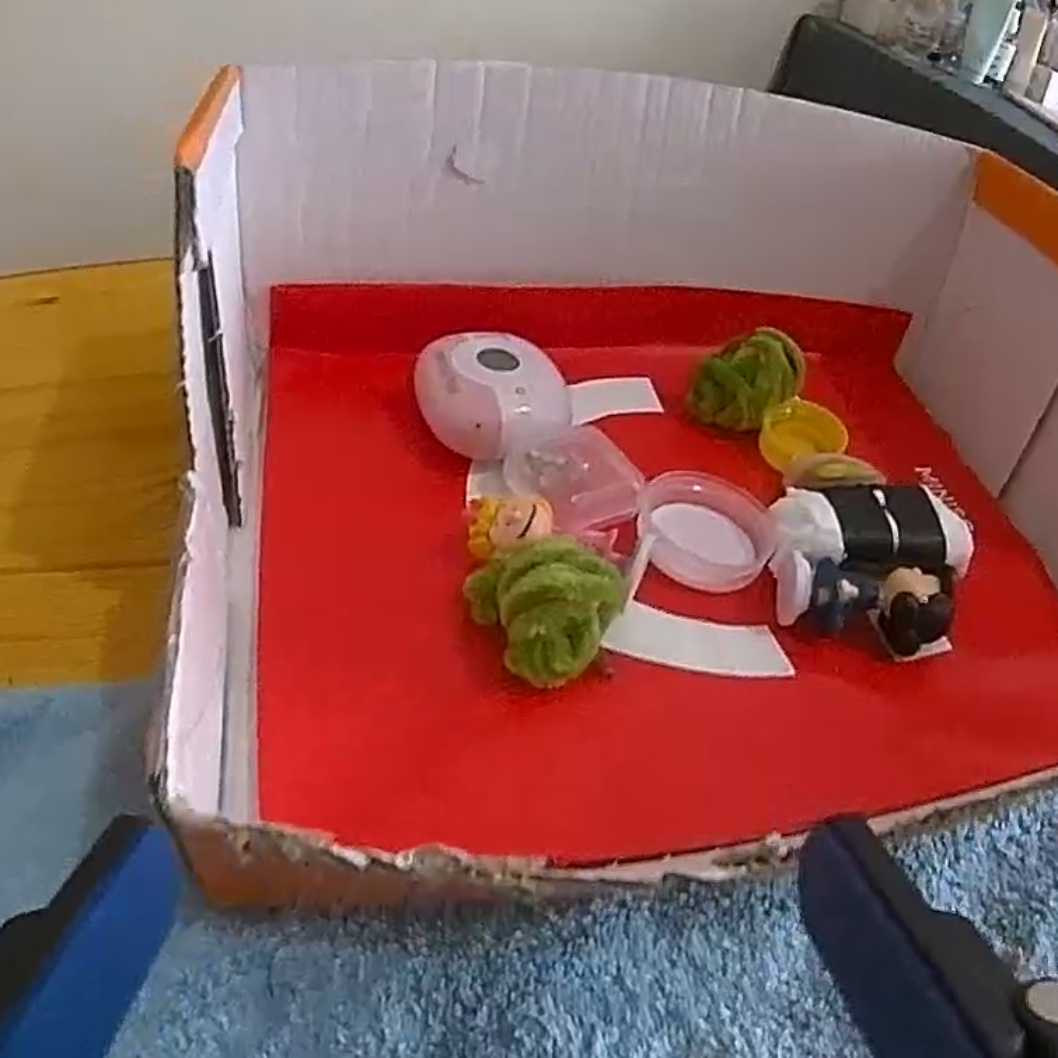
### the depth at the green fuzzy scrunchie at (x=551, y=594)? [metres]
Its depth is about 0.192 m.

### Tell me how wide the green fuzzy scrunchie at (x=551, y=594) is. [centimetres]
Close to 3.1 cm.

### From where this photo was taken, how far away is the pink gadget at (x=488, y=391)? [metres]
0.248 m, roughly.

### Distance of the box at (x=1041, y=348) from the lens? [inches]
10.0 in from the camera.

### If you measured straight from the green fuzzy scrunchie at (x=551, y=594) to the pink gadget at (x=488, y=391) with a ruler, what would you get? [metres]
Around 0.083 m, point to point.

